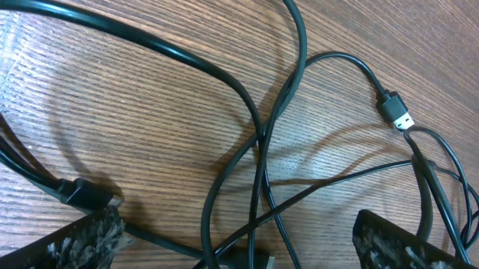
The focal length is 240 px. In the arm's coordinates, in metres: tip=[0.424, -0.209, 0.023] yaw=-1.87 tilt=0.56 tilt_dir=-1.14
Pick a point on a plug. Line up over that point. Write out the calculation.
Plug: pixel (391, 107)
Where the gripper would land: (210, 194)
Offset right in the image ~ 0.127 m
Offset up in the image ~ 0.046 m
Image right, in the arm's axes = (cos(yaw), sin(yaw)) = (cos(-1.87), sin(-1.87)) = (-0.295, -0.956)
Image up, in the arm's axes = (-sin(yaw), cos(yaw)) = (0.956, -0.295)
Move = offset right * image right + offset up * image up = 0.127 * (-0.295, -0.956) + 0.046 * (0.956, -0.295) = (0.007, -0.135) m
New position = tip + move = (0.424, -0.209) + (0.007, -0.135) = (0.431, -0.344) m
Length of the move = sqrt(0.007**2 + (-0.135)**2) = 0.135 m
Lined up to begin with (within 0.02 m)? 0.135 >= 0.02, so no
